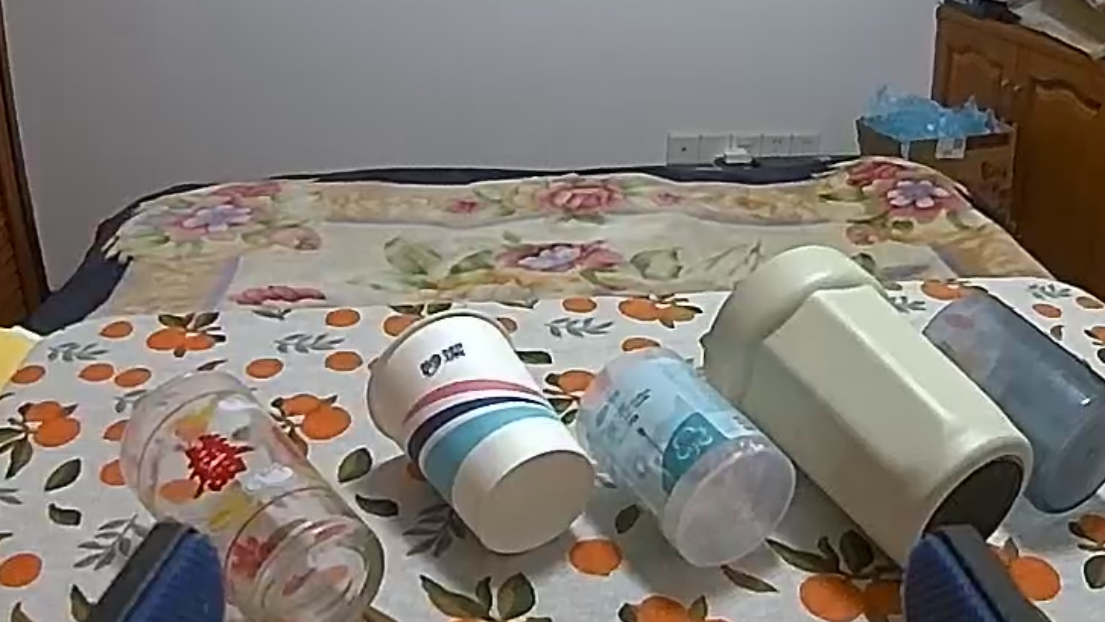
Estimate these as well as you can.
After a 90-degree clockwise rotation of the image, is the blue translucent cup positioned above or below the cream faceted mug? Below.
If I add a logo on one half, which half makes it overlap the blue translucent cup, left or right? Right.
Which half of a non-mirrored copy of this photo contains the cream faceted mug, left or right? Right.
